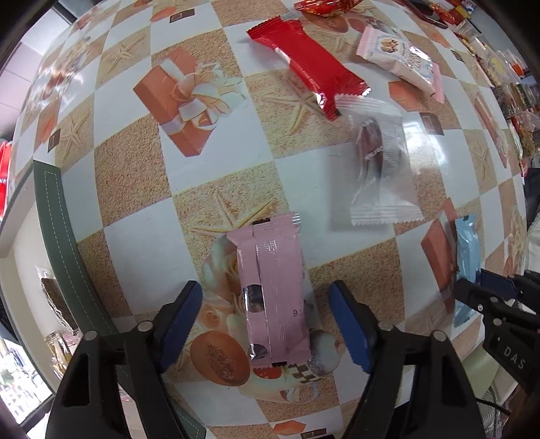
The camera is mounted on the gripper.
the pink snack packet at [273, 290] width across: 31 millimeters.
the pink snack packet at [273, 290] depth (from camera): 105 millimeters.
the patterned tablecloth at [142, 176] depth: 111 millimeters.
